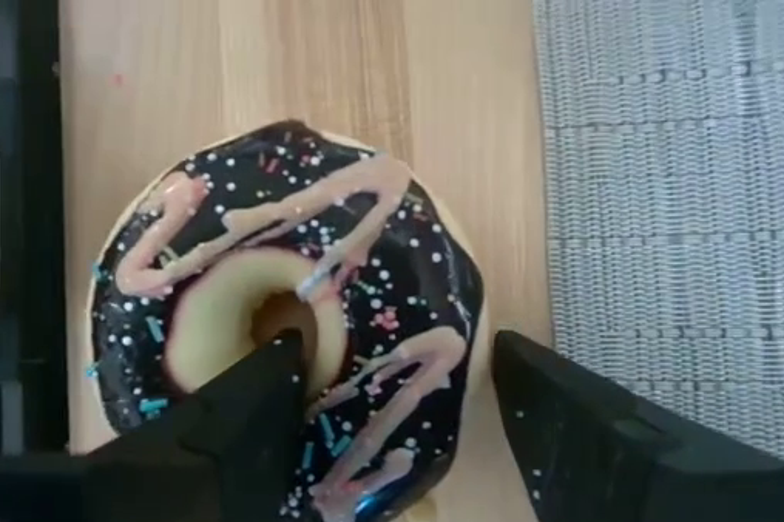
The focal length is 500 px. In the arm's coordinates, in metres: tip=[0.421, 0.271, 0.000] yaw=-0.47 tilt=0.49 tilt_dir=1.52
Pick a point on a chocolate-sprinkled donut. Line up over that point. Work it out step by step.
Chocolate-sprinkled donut: pixel (374, 309)
Spot straight below the gripper: (405, 366)
Error right in the image ≈ -0.003 m
Error up in the image ≈ 0.012 m
Image right, in the arm's axes = (cos(yaw), sin(yaw)) = (cos(-0.47), sin(-0.47)) = (0.892, -0.453)
Image up, in the arm's axes = (-sin(yaw), cos(yaw)) = (0.453, 0.892)
Move = error right × image right + error up × image up = -0.003 × (0.892, -0.453) + 0.012 × (0.453, 0.892) = (0.003, 0.012) m
Goal = tip + move = (0.421, 0.271) + (0.003, 0.012) = (0.424, 0.283) m
Length of the move = √(0.003² + 0.012²) = 0.012 m
Lined up to begin with (within 0.02 m)? 0.012 < 0.02, so yes
